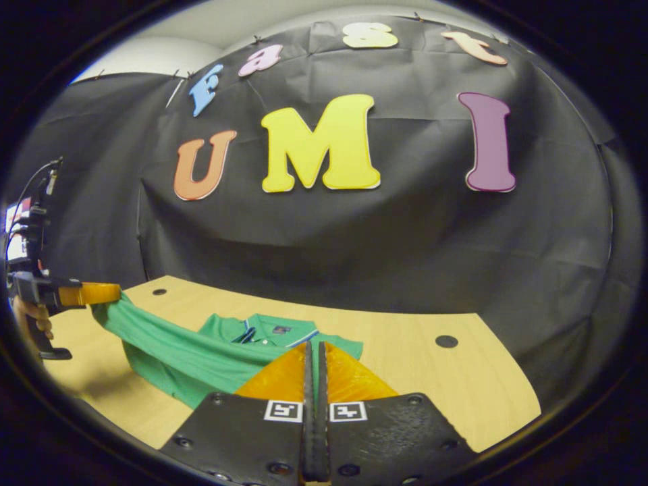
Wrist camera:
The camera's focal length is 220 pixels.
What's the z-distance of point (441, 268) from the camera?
Approx. 47.8 cm.
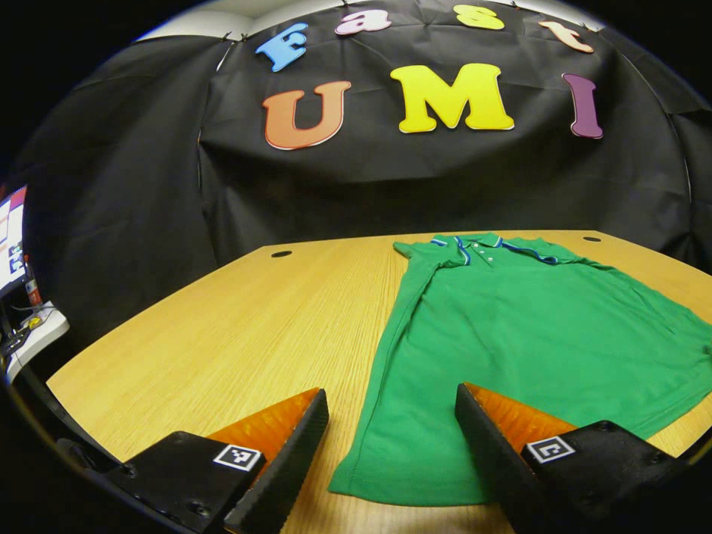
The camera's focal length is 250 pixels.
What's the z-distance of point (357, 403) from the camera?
Approx. 15.0 cm.
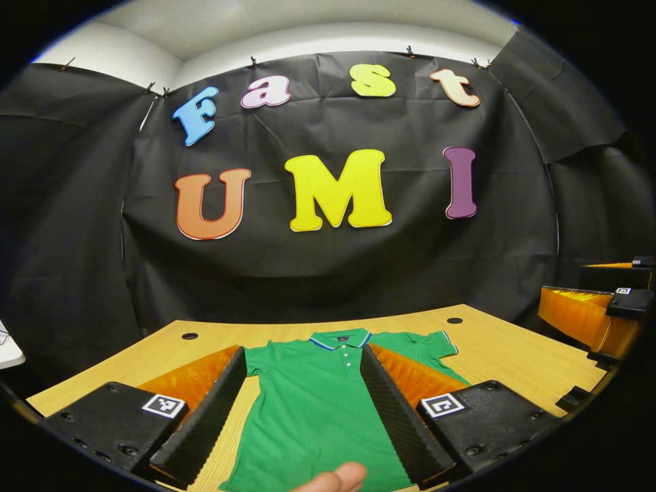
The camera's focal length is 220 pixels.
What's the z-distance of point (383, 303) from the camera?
Approx. 73.3 cm.
